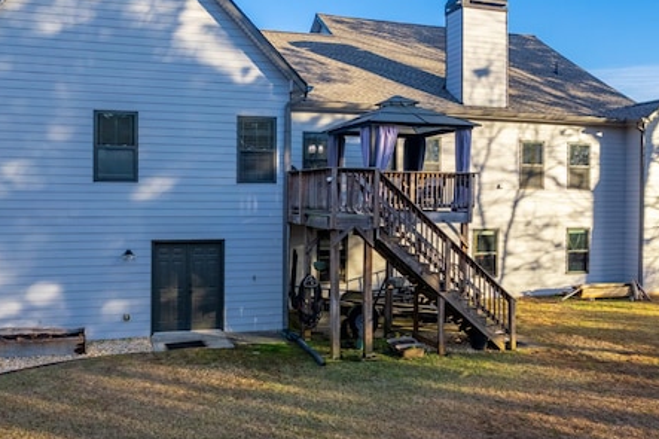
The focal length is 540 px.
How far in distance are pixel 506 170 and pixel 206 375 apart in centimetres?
1160

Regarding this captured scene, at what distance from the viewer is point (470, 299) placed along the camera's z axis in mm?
11724

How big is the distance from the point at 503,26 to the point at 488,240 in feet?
22.9

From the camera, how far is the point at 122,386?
860cm

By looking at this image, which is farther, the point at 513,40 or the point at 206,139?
the point at 513,40

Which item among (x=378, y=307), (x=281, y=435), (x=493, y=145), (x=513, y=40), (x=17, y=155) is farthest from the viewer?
(x=513, y=40)

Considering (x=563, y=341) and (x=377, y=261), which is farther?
(x=377, y=261)

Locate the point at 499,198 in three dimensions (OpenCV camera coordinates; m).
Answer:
(5.16, -0.65, 17.05)

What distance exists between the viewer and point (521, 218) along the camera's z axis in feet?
56.8

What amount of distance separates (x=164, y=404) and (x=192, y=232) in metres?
4.78

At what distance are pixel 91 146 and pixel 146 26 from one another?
2877mm

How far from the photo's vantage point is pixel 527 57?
72.7ft

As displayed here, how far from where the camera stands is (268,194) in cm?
1254

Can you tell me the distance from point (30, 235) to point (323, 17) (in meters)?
14.9

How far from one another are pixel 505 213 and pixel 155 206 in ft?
35.0

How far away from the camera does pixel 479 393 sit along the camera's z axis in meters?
8.92

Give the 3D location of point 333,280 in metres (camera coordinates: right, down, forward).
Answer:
(0.07, 1.17, 10.58)

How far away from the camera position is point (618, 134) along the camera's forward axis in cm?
1843

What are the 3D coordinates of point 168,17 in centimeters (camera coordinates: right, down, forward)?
(-353, -444, 1159)

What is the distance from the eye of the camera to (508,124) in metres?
17.1

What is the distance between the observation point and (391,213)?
10585mm

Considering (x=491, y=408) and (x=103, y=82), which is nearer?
(x=491, y=408)

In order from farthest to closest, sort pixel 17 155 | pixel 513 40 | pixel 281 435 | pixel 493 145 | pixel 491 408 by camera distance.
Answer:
pixel 513 40 > pixel 493 145 > pixel 17 155 > pixel 491 408 > pixel 281 435
